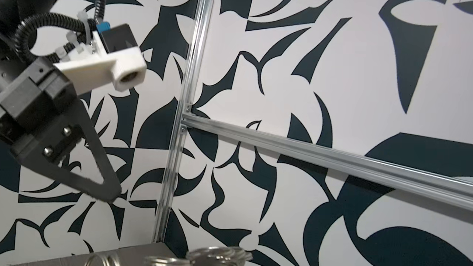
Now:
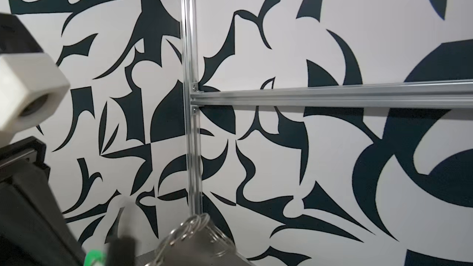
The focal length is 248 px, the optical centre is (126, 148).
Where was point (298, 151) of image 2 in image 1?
[265, 192]
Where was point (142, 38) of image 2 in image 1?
[151, 48]
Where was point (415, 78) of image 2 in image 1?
[373, 155]
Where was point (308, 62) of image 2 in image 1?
[292, 115]
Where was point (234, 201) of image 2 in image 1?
[198, 223]
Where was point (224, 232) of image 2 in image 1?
[180, 249]
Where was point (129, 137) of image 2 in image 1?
[116, 137]
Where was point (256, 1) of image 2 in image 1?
[261, 48]
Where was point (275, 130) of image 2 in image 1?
[250, 168]
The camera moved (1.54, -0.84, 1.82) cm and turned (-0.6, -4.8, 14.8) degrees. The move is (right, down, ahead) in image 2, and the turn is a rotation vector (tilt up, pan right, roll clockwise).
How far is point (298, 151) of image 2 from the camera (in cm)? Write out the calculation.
Match in image 1: (265, 192)
Lens distortion: small
With the camera's turn undone = (265, 192) rotated by (0.6, 4.8, -14.8) degrees = (300, 150)
Parallax in x = 300 − 298 = 2 px, too small to triangulate
Estimated depth ≈ 51.8 cm
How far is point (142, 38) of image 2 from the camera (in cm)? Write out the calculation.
Match in image 1: (151, 48)
Lens distortion: small, but non-square pixels can throw off triangulation
Estimated depth ≈ 69.6 cm
